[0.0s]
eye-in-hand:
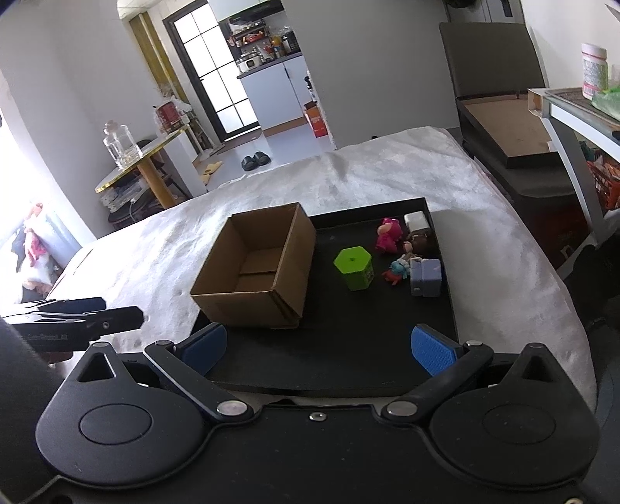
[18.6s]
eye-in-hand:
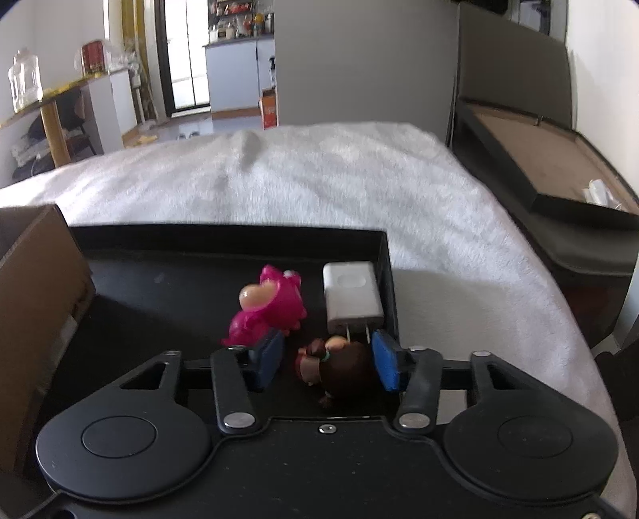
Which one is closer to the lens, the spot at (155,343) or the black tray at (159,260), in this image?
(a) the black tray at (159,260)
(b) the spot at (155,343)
(b) the spot at (155,343)
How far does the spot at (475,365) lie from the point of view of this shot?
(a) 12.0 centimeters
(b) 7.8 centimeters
(b) 7.8 centimeters
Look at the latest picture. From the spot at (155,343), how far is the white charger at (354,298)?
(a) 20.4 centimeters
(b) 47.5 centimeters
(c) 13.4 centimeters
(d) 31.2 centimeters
(c) 13.4 centimeters
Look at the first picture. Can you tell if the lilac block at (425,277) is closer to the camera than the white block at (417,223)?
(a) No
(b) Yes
(b) Yes
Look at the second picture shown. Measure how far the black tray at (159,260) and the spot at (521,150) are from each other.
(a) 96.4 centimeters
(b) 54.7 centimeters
(b) 54.7 centimeters
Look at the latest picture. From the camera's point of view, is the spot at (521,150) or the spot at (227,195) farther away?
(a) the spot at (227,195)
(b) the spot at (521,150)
(b) the spot at (521,150)
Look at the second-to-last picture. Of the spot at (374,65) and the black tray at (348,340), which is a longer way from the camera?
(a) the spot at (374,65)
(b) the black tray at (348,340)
(a) the spot at (374,65)
